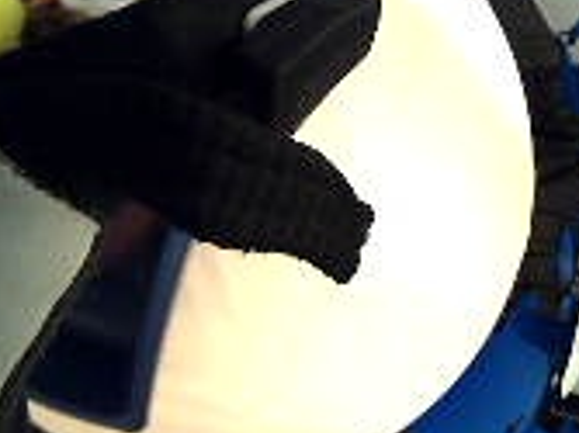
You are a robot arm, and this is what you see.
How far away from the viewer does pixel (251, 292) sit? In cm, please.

It's roughly 23.9 centimeters from the lens.

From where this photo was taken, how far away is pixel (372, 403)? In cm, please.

About 29.7 centimeters.

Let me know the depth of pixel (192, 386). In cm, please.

Looks like 21.5 centimeters.

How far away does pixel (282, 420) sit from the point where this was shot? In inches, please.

It's 9.8 inches away.

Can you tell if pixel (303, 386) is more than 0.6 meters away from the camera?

No.

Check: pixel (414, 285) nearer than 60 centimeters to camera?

Yes.

